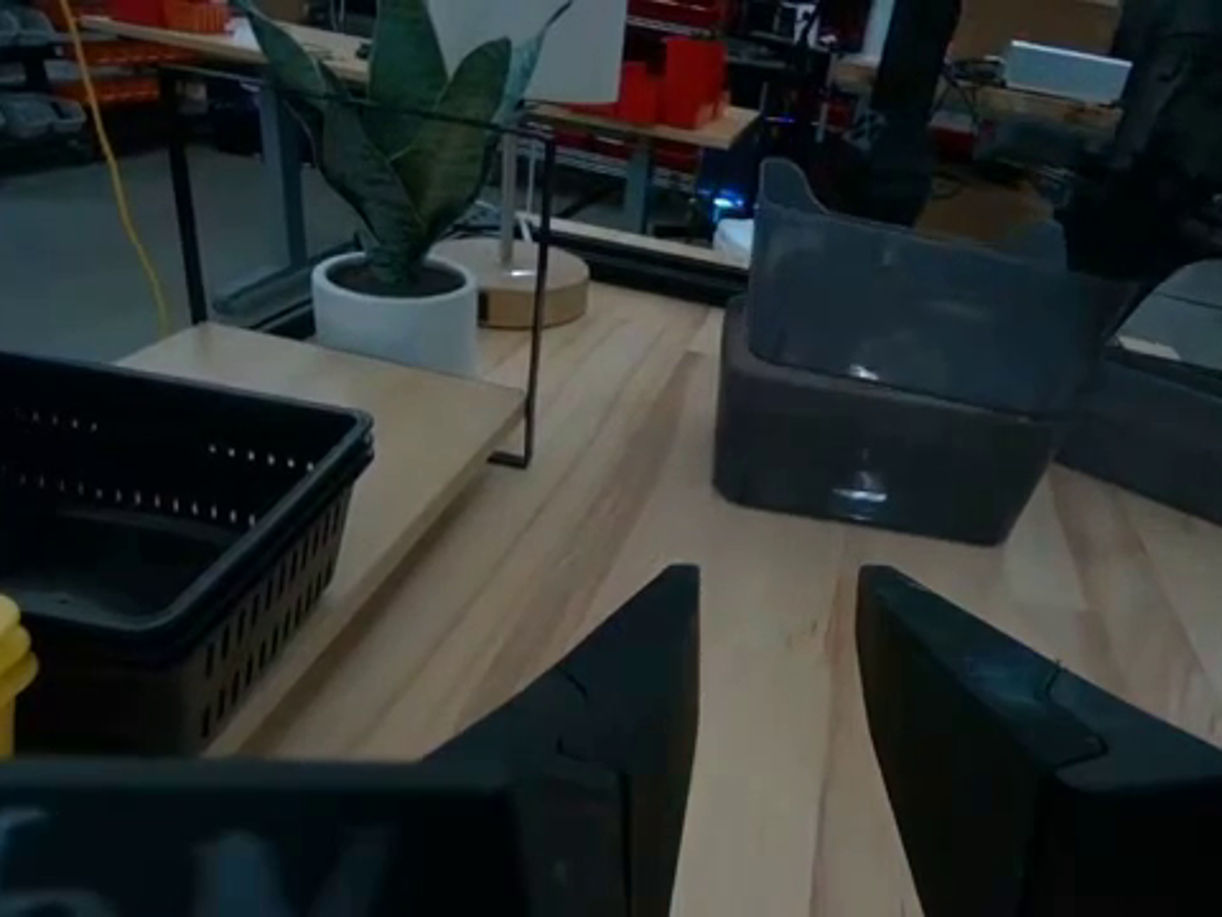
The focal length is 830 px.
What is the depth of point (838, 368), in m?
0.43
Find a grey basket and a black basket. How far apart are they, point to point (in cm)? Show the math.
Grey basket: pixel (930, 317), depth ≈ 41.7 cm
Black basket: pixel (123, 495), depth ≈ 31.9 cm
Gap in the image plane ≈ 35.1 cm
Depth gap = 41.7 − 31.9 = 9.8 cm
Straight-line distance = √(gap in the image plane² + depth gap²) = √(35.1² + 9.8²) = 36.4 cm
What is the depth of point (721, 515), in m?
0.47
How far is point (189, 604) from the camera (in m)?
0.19
